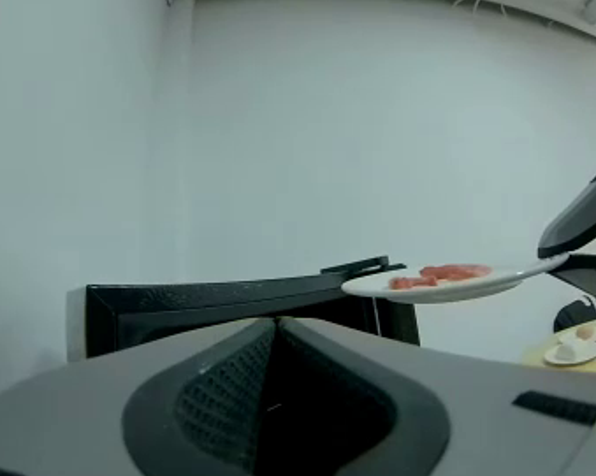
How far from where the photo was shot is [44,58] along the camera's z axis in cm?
36.2

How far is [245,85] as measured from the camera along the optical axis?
1212mm

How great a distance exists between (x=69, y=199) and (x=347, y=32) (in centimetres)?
166.9

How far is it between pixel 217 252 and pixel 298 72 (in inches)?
40.16

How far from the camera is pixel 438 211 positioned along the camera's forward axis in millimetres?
1191

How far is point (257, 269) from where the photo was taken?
1.103 meters

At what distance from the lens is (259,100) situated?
1.205m

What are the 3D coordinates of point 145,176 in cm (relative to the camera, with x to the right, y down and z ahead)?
(-61.0, -23.1, 93.5)

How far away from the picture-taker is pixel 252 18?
128.3cm

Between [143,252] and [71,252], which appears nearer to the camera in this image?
[71,252]

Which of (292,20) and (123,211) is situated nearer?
(123,211)

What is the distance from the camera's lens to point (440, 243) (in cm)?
117.1

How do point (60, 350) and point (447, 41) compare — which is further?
point (447, 41)

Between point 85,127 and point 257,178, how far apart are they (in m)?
0.722

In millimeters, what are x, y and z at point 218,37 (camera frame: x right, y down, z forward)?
(-461, -1177, 1245)

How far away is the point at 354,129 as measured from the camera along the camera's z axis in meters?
1.221

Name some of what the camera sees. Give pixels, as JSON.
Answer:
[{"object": "plate", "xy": [487, 287]}, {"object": "shrimp", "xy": [445, 276]}]

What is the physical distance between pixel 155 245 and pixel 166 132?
0.499 meters
